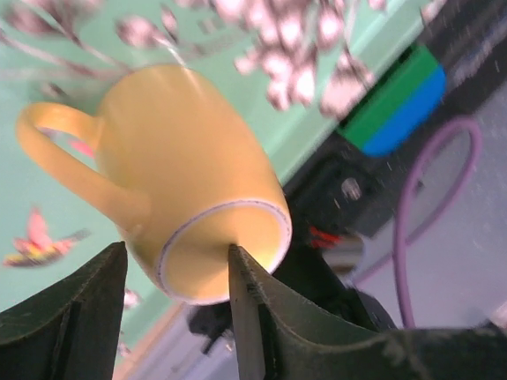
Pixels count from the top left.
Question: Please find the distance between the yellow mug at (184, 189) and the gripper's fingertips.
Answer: Roughly 2.8 cm.

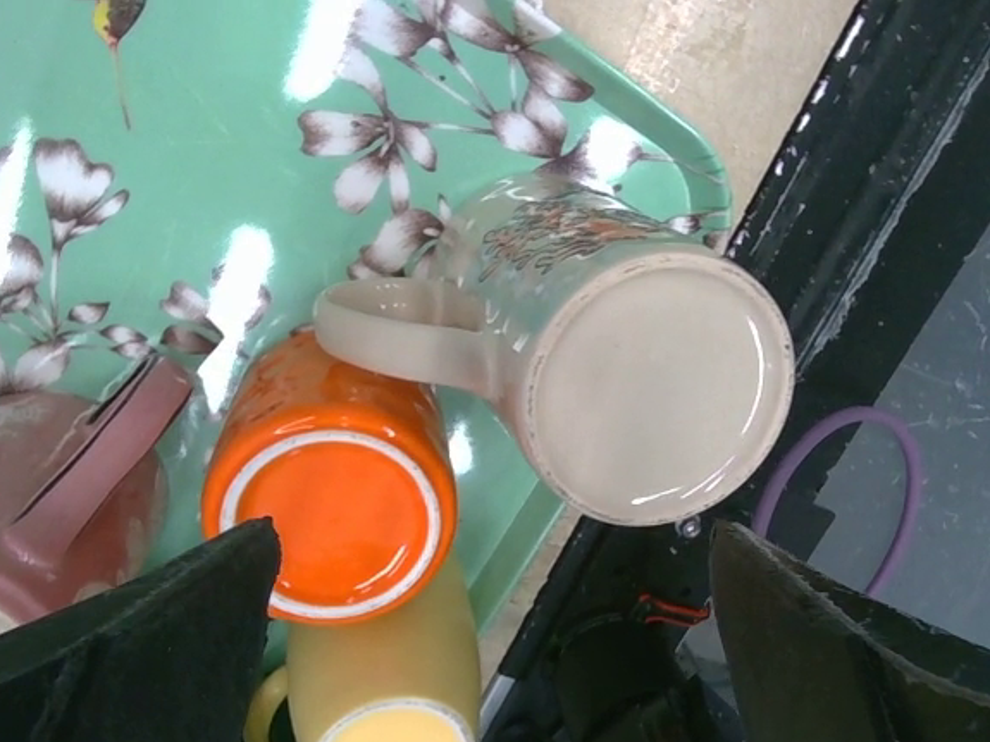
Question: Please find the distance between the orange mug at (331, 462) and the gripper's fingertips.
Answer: Roughly 10.0 cm.

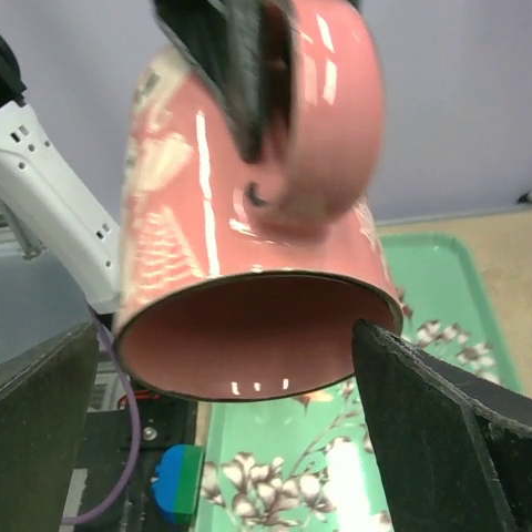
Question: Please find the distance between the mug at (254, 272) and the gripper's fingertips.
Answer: Roughly 4.7 cm.

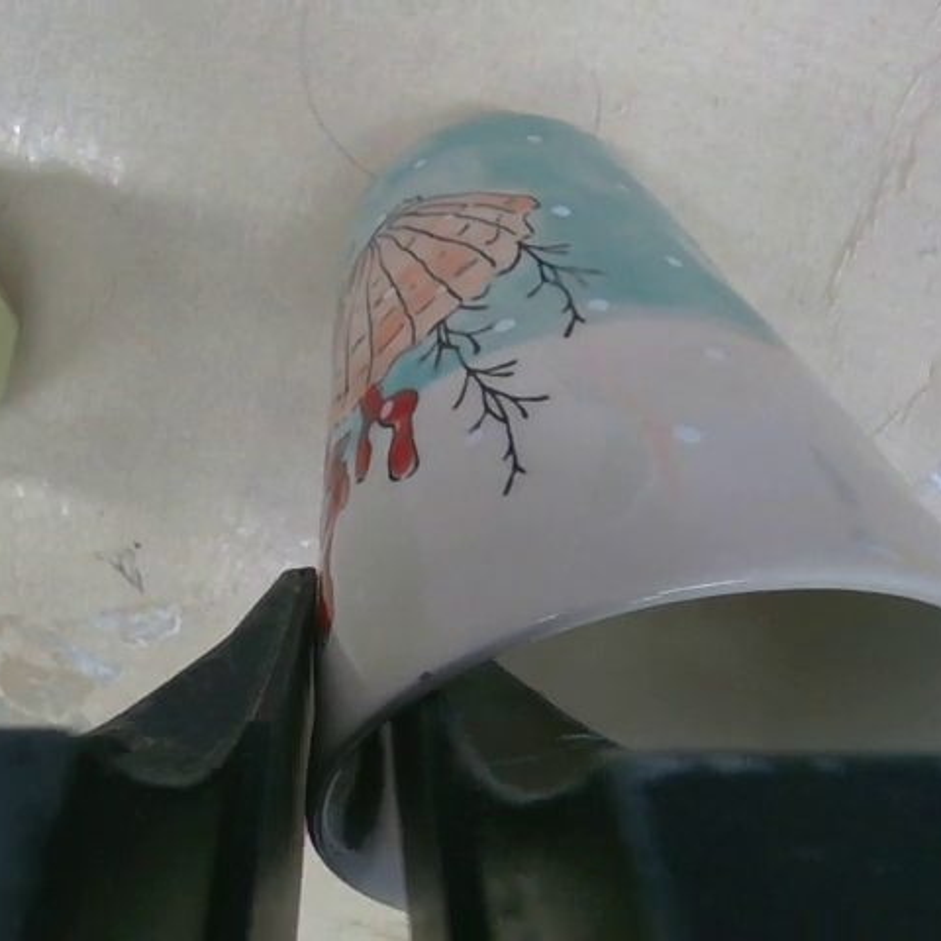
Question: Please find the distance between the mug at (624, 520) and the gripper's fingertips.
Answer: Roughly 6.9 cm.

